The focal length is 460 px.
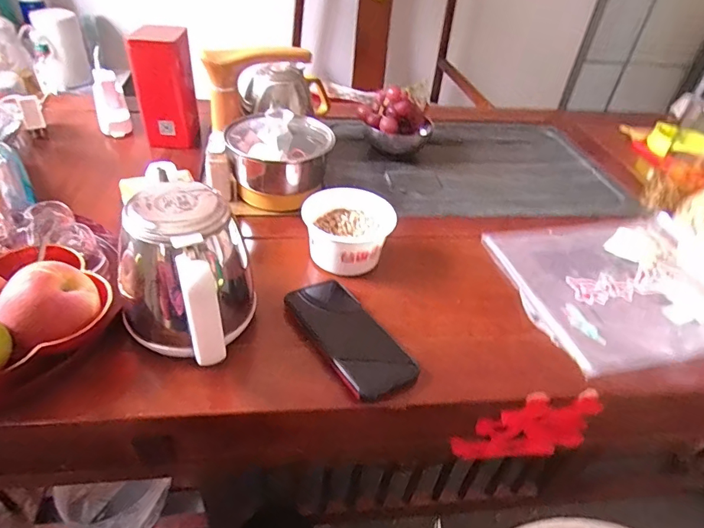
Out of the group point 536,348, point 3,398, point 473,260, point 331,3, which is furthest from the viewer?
point 331,3

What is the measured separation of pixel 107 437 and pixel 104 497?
0.683 metres

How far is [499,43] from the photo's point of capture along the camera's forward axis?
1.857 m

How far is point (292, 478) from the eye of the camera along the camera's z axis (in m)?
0.901

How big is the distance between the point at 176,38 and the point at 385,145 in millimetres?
403

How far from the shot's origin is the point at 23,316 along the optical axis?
0.386 metres

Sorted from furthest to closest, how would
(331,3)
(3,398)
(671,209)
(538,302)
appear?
(331,3) → (671,209) → (538,302) → (3,398)

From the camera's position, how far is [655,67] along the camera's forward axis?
7.148 feet

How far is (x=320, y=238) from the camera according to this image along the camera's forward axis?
573 millimetres

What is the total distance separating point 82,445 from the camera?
44.0 cm

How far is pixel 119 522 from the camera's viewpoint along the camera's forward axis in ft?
2.758

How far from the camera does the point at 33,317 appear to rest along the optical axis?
387 mm

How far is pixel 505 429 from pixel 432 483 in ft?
1.682

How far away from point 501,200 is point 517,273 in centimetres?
20.4

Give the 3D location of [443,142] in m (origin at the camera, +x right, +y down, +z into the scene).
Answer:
(0.189, -0.251, 0.960)

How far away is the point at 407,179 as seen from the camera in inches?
32.34

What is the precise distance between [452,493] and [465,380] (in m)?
0.668

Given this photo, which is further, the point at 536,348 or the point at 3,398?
the point at 536,348

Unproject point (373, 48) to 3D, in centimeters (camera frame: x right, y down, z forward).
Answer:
(7.8, -79.5, 169.9)

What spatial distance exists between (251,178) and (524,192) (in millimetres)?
470

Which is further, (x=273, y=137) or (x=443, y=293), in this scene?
(x=273, y=137)

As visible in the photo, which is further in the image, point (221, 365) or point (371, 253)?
point (371, 253)

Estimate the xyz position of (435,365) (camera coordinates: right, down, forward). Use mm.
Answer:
(88, 108, 494)
